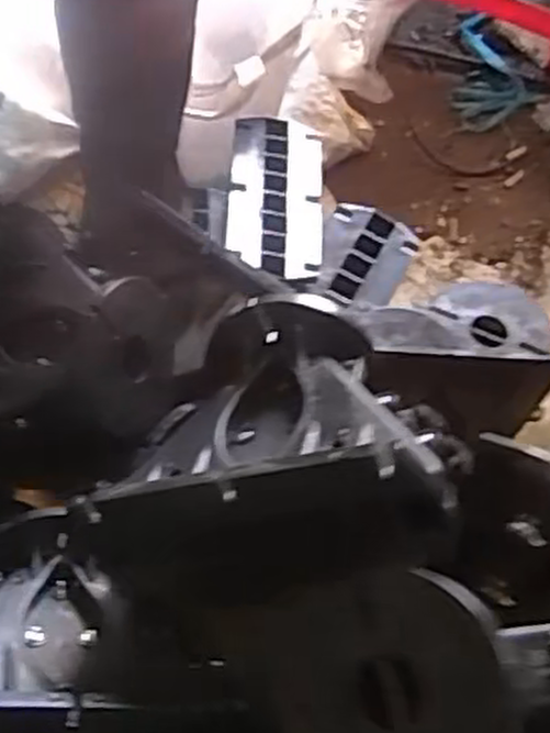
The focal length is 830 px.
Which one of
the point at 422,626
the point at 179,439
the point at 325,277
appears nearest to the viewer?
the point at 422,626

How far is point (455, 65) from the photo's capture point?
115.9 cm

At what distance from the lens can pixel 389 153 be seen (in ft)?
3.51

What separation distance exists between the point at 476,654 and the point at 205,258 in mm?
432

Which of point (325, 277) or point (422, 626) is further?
point (325, 277)

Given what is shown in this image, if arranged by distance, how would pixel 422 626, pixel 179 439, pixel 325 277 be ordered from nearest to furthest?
pixel 422 626, pixel 179 439, pixel 325 277

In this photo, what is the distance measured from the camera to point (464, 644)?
378 mm

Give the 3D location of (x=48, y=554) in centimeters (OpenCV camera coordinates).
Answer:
(-15.6, 12.9, 55.1)

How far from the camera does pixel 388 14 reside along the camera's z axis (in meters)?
1.11

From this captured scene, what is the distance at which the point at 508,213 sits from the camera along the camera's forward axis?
3.498 ft

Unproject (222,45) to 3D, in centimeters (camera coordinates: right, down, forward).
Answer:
(-6.1, -34.1, 93.7)

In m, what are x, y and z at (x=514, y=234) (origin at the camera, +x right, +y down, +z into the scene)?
(0.279, -0.152, 1.050)

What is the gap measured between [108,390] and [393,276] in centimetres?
35.0

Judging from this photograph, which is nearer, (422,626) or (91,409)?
(422,626)

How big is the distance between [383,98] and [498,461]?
692 mm

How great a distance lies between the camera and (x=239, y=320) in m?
0.56

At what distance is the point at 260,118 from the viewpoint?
0.89 metres

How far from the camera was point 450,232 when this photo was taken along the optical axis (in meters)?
1.03

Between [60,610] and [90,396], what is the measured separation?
147 millimetres

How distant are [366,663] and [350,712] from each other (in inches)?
1.06

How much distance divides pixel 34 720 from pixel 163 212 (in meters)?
0.42

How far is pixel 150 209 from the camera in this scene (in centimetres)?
71.3
